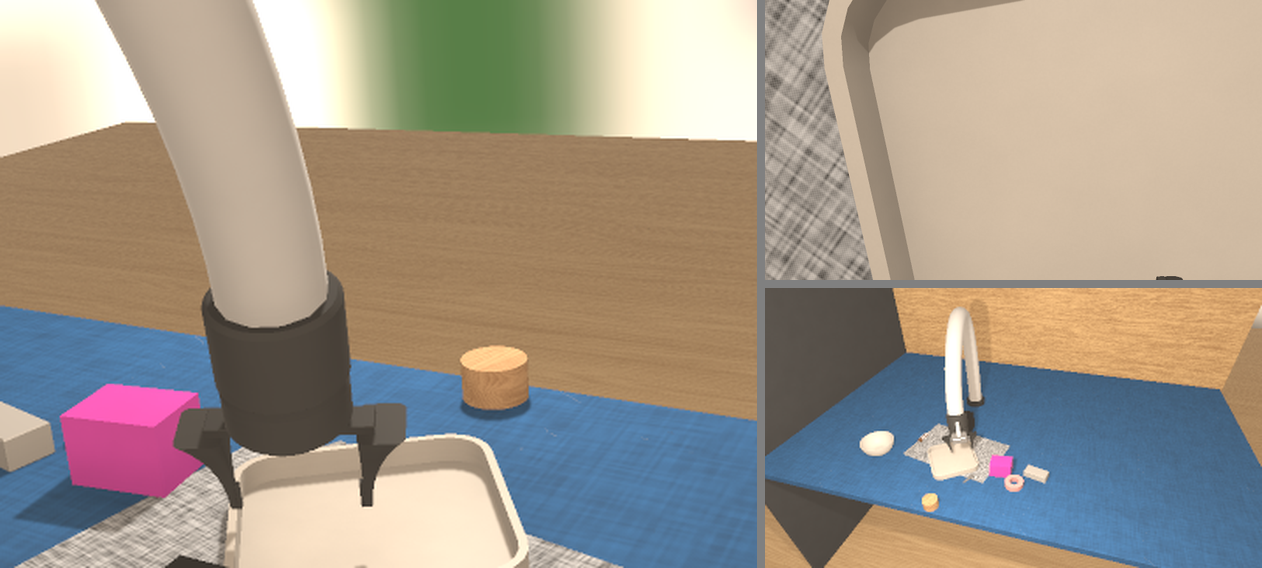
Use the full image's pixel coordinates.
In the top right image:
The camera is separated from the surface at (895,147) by 12 cm.
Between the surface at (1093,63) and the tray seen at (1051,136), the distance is 3 cm.
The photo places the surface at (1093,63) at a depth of 12 cm.
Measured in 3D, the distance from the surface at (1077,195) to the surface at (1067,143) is 2 cm.
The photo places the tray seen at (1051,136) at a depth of 12 cm.
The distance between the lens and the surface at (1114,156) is 12 cm.
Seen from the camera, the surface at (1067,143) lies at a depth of 12 cm.
